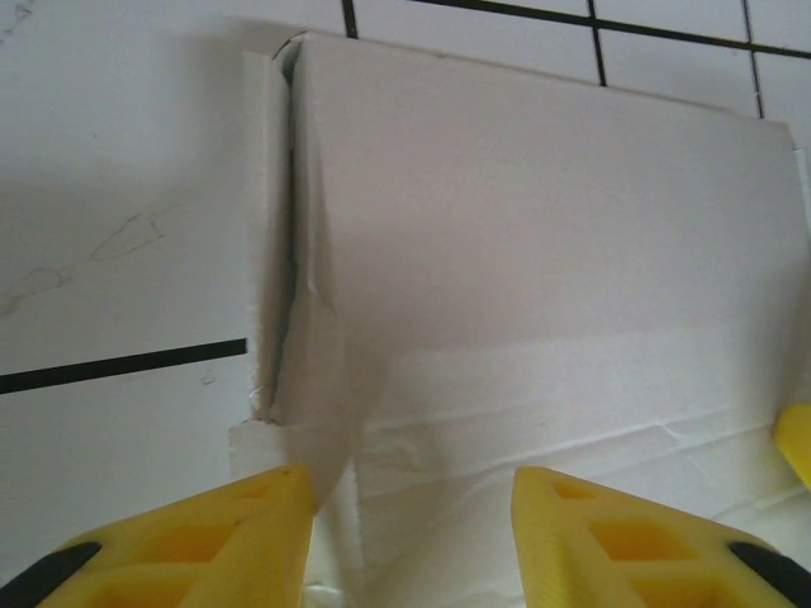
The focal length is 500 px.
For the tool tip to get to the white thin-cardboard paper box at pixel [624, 243], move it 3.0 inches to the right, 0.6 inches up and 3.9 inches forward.
